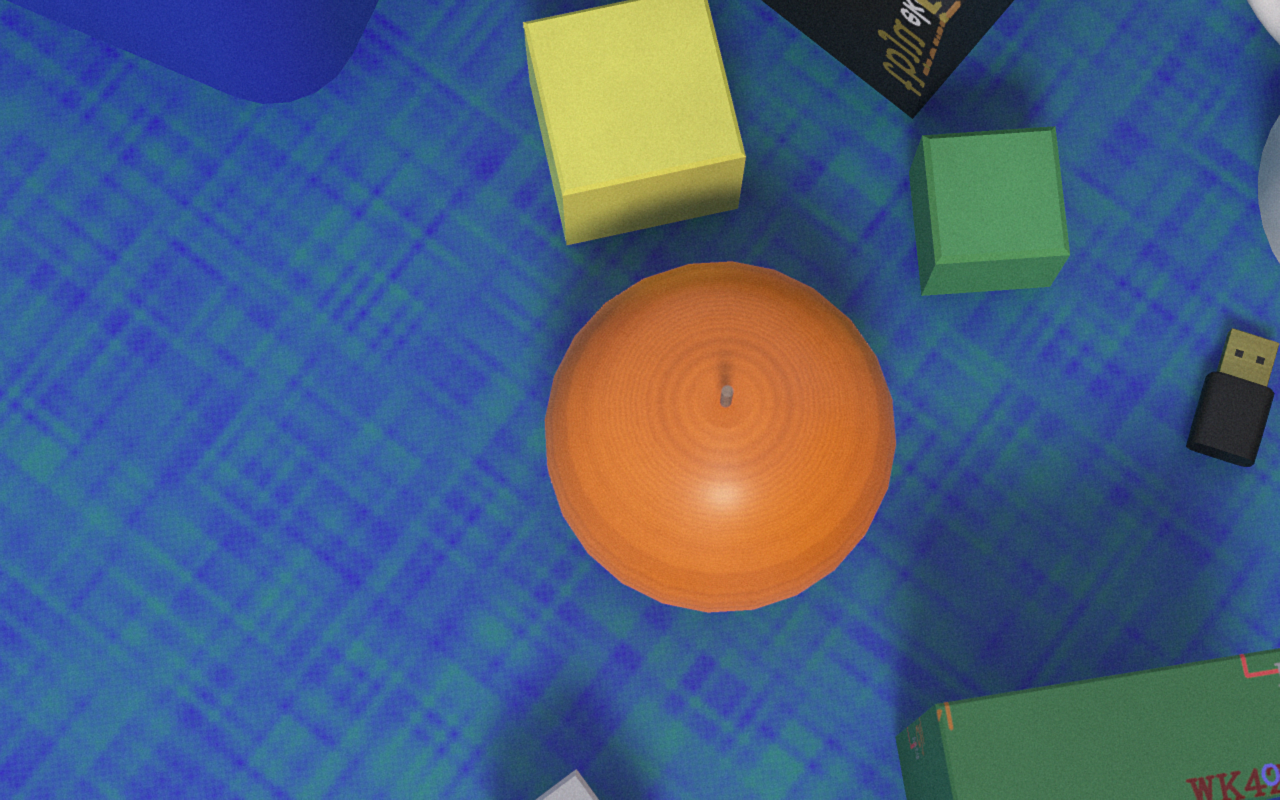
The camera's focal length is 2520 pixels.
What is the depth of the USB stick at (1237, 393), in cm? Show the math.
Actual size ≈ 3.2 cm
Edges: (1218, 458), (1254, 335)
Size in the image = sqrt((1254 - 1218)^2 + (458 - 335)^2) = 128 px
Depth = focal length * actual size / size in the image = 2520 * 3.2 / 128 = 63.0 cm
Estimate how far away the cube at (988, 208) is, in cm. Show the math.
Actual size ≈ 4.0 cm
Edges: (983, 131), (995, 290)
Size in the image = sqrt((995 - 983)^2 + (290 - 131)^2) = 159 px
Depth = focal length * actual size / size in the image = 2520 * 4.0 / 159 = 63.4 cm
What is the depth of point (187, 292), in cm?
61.5
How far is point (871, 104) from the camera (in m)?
0.626
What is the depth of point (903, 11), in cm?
57.2
